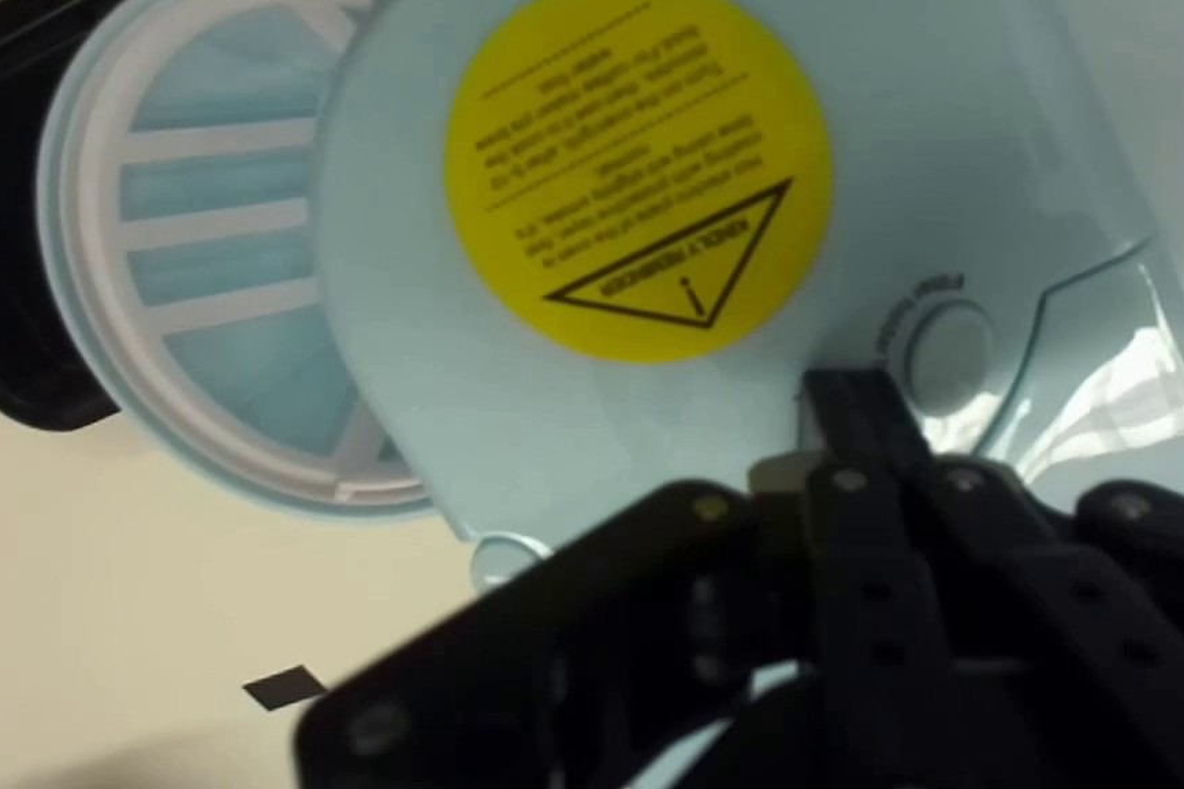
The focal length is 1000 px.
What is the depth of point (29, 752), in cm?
52.9
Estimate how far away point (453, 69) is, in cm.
16.6
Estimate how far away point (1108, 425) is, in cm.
17.0
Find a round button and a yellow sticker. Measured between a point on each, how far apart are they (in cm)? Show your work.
Round button: at (948, 356), depth ≈ 16.9 cm
Yellow sticker: at (640, 168), depth ≈ 16.6 cm
Offset in the image plane ≈ 6.0 cm
Depth offset = 16.9 - 16.6 = 0.3 cm
Distance = √(offset in the image plane² + depth offset²) = √(6.0² + 0.3²) = 6.0 cm
